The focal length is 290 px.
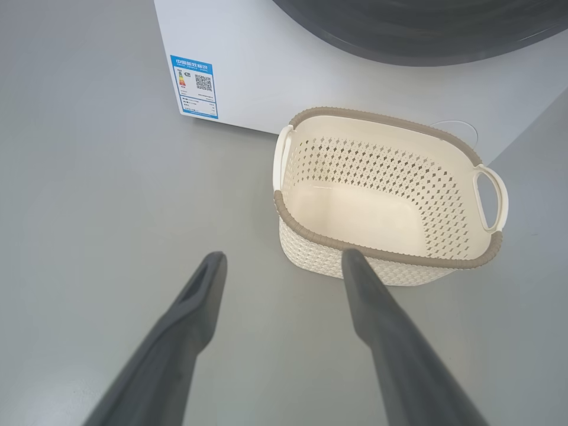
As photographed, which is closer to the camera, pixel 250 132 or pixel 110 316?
pixel 110 316

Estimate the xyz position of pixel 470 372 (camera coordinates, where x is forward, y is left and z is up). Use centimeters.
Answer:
(36.2, -23.7, -20.4)

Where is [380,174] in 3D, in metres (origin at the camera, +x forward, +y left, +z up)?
(0.476, -0.161, 0.064)

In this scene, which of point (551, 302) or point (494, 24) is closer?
point (494, 24)

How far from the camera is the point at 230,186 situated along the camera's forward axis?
472 millimetres

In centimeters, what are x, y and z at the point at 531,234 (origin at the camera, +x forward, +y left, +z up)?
(49.2, -43.5, -3.7)

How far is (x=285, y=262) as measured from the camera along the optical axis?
415mm

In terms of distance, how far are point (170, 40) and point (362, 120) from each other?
0.963 feet

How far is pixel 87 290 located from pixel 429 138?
500 mm

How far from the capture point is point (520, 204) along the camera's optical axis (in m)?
0.525

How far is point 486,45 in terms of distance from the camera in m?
0.300

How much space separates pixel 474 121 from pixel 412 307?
294 mm

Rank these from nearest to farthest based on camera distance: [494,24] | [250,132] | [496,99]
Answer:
[494,24]
[496,99]
[250,132]

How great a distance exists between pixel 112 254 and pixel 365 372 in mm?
357

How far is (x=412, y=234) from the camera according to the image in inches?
18.28

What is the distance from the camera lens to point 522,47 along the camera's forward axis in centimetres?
29.7

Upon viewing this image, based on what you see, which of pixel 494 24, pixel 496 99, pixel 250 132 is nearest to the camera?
pixel 494 24

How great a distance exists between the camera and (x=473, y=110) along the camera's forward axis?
0.412 m

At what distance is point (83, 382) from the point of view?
31.6cm

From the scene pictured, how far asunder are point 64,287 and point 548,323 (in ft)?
2.189

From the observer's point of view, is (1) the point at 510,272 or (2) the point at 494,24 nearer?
(2) the point at 494,24

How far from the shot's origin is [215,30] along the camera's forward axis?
37.8cm

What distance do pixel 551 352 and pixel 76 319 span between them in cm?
62.5
